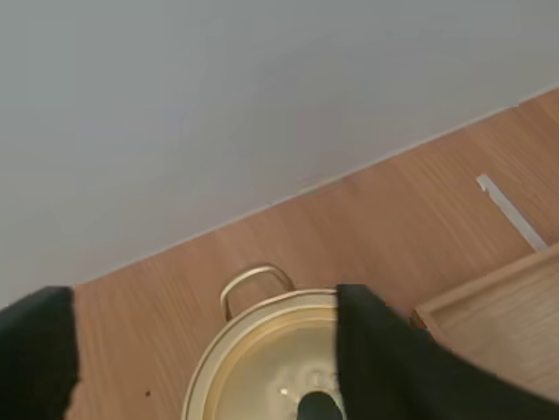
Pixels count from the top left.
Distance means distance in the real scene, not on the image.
point-to-point distance point [448, 248]–point [416, 50]: 0.172m.
distance point [523, 38] to point [304, 258]: 0.270m.
deeper object, point [304, 258] vs point [416, 50]: Point [304, 258].
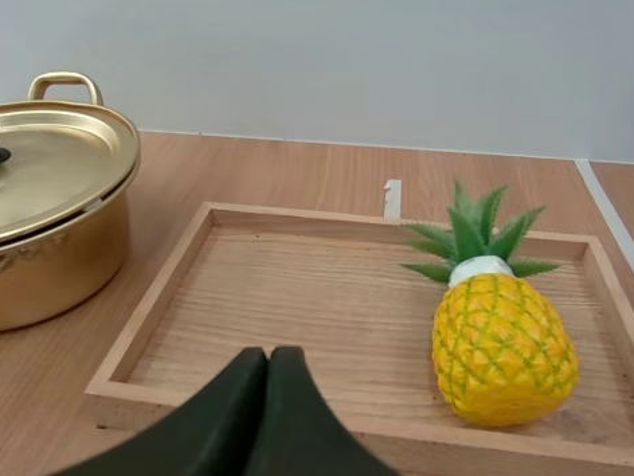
point-to-point distance the pineapple near [501, 351]–the wooden tray near [367, 429]: 0.064m.
distance point [447, 347] to point [113, 139]: 0.240m.
deeper object, point [246, 66] vs the pineapple near [501, 351]: Point [246, 66].
